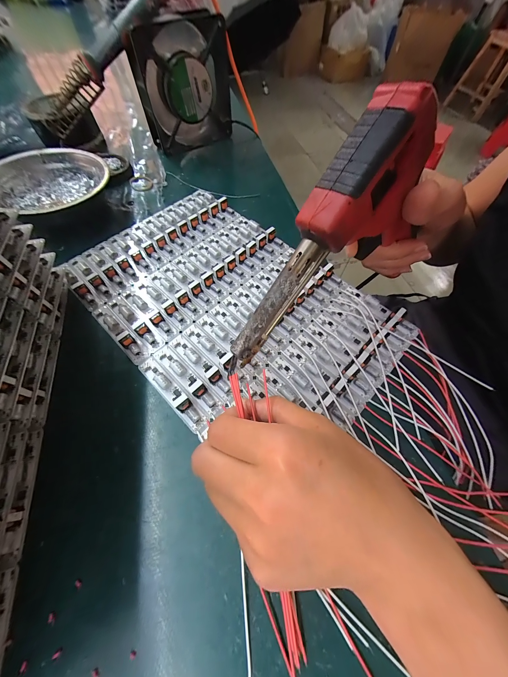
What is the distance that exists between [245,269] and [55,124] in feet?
1.093

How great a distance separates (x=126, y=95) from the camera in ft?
1.131

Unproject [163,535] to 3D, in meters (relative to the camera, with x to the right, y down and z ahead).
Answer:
(-0.056, 0.121, 0.145)

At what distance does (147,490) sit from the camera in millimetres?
156

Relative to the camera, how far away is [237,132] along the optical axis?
0.386m

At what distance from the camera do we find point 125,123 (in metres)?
0.404

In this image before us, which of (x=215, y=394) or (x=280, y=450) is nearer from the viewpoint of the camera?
(x=280, y=450)

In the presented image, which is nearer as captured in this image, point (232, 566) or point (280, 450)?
point (280, 450)

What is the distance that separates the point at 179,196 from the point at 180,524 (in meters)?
0.338

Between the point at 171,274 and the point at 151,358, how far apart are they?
92 millimetres

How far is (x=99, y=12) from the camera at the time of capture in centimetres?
112.2

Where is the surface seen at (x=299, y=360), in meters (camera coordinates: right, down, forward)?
(0.038, 0.019, 0.197)

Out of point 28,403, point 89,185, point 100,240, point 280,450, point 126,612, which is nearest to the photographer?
point 280,450

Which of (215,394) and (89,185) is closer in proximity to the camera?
(215,394)

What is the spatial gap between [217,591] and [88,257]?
302mm

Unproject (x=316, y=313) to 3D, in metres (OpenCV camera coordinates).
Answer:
(0.058, -0.024, 0.221)

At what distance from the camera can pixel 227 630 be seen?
0.126 metres

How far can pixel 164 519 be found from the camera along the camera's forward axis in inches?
5.87

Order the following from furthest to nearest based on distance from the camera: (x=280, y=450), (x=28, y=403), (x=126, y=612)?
(x=28, y=403), (x=126, y=612), (x=280, y=450)

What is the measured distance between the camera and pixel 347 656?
121 mm

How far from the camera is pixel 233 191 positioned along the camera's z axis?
1.011 feet

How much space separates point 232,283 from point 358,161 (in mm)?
140

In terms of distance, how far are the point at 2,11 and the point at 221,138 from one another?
1.914 meters
